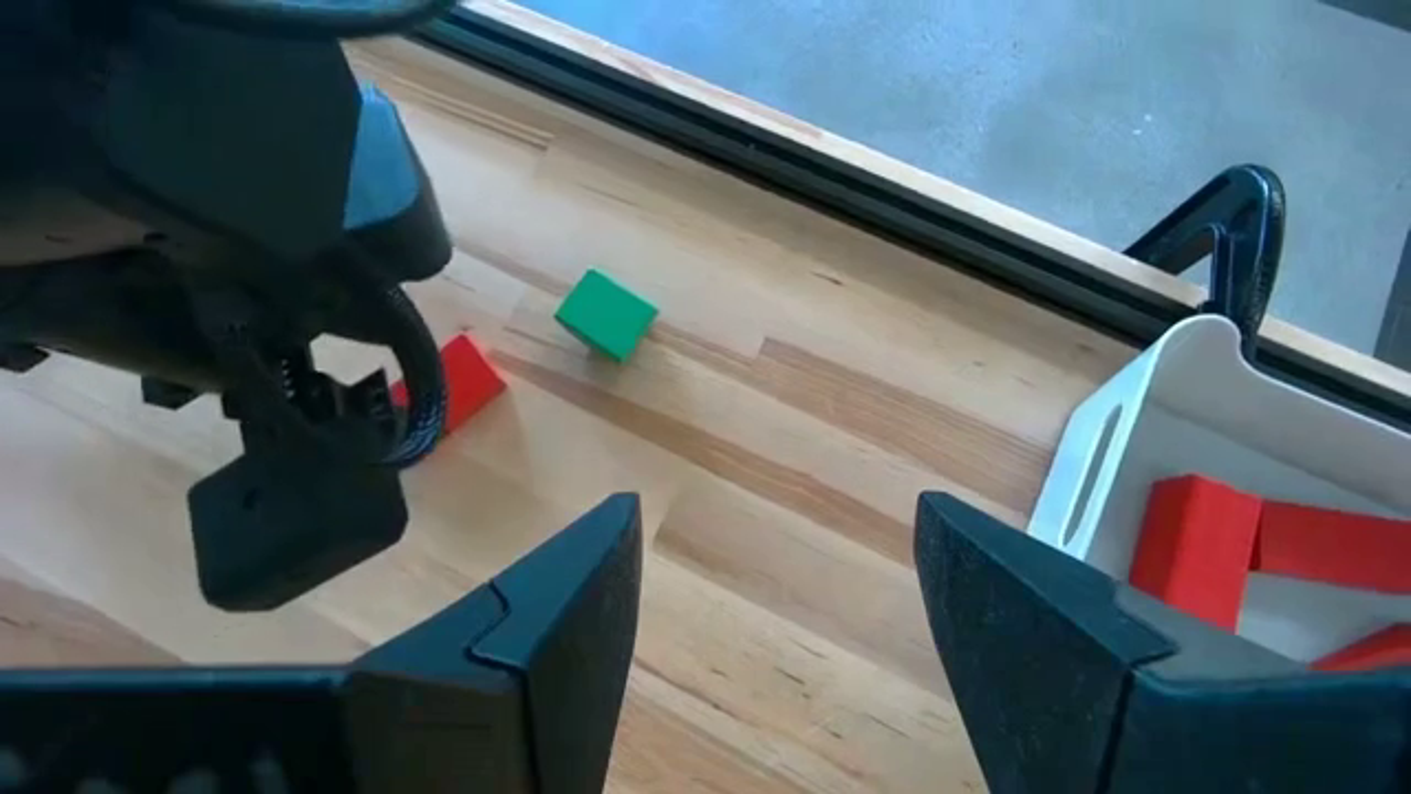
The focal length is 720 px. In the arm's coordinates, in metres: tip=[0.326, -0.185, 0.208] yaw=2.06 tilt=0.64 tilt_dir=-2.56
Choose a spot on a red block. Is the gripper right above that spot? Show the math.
Red block: at (1202, 514)
Where the gripper would land: (775, 573)
Offset right in the picture ≈ 0.177 m
Offset up in the picture ≈ 0.022 m
Picture right, in the arm's axes = (cos(yaw), sin(yaw)) = (cos(2.06), sin(2.06)) = (-0.470, 0.883)
Picture up, in the arm's axes = (-sin(yaw), cos(yaw)) = (-0.883, -0.470)
Move = offset right · picture right + offset up · picture up = 0.177 · (-0.470, 0.883) + 0.022 · (-0.883, -0.470) = (-0.103, 0.146) m
New position = tip + move = (0.326, -0.185) + (-0.103, 0.146) = (0.223, -0.039) m
Distance to move = √((-0.103)² + 0.146²) = 0.179 m
Lined up (within 0.02 m)? 0.179 ≥ 0.02, so no
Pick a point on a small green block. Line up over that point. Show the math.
Small green block: at (605, 316)
Where the gripper would land: (775, 573)
Offset right in the picture ≈ -0.077 m
Offset up in the picture ≈ 0.115 m
Picture right, in the arm's axes = (cos(yaw), sin(yaw)) = (cos(2.06), sin(2.06)) = (-0.470, 0.883)
Picture up, in the arm's axes = (-sin(yaw), cos(yaw)) = (-0.883, -0.470)
Move = offset right · picture right + offset up · picture up = -0.077 · (-0.470, 0.883) + 0.115 · (-0.883, -0.470) = (-0.065, -0.122) m
New position = tip + move = (0.326, -0.185) + (-0.065, -0.122) = (0.261, -0.307) m
Distance to move = √((-0.065)² + (-0.122)²) = 0.138 m
Lined up before the move (within 0.02 m)? 0.138 ≥ 0.02, so no
